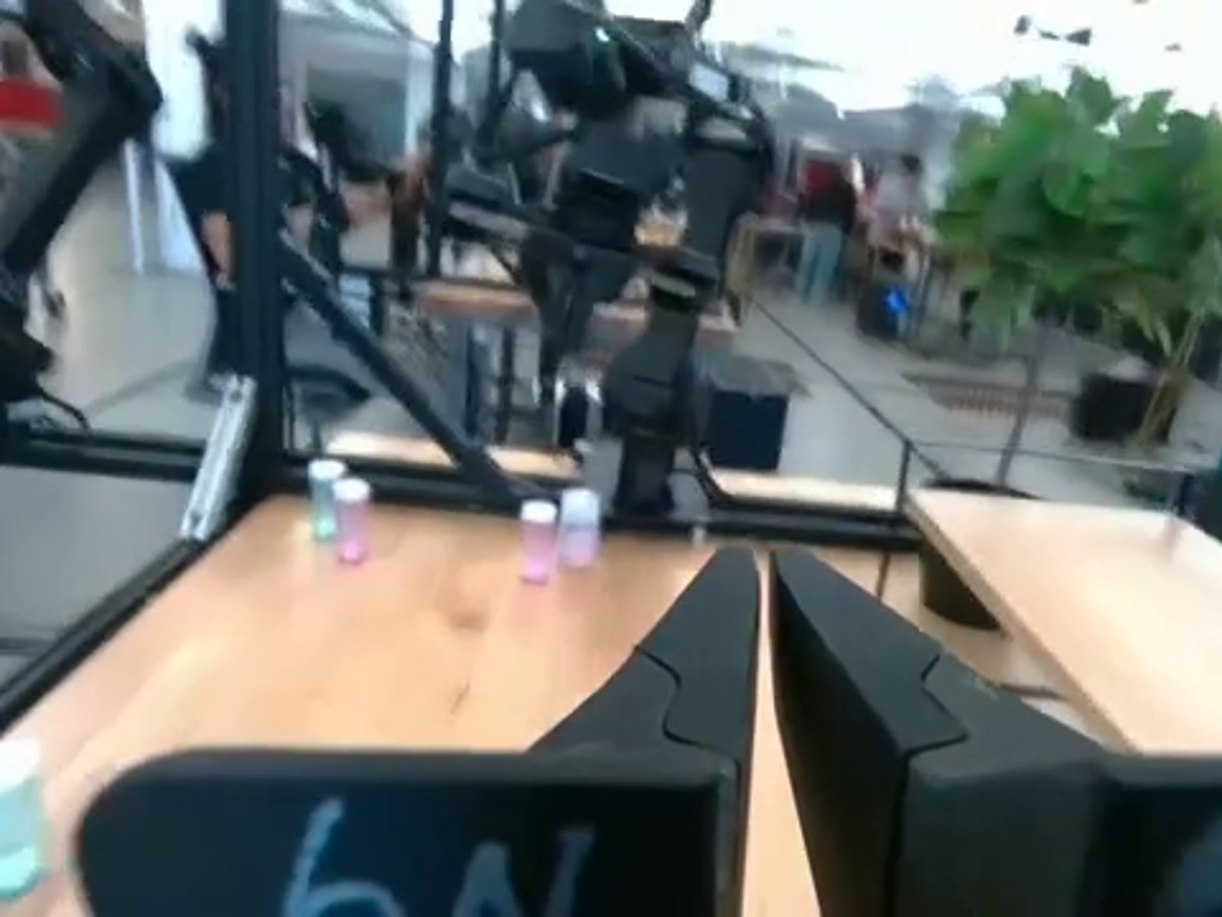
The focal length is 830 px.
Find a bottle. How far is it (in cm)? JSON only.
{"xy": [581, 505], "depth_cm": 69.7}
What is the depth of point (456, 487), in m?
0.816
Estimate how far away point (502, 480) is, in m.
0.816
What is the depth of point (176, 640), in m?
0.534
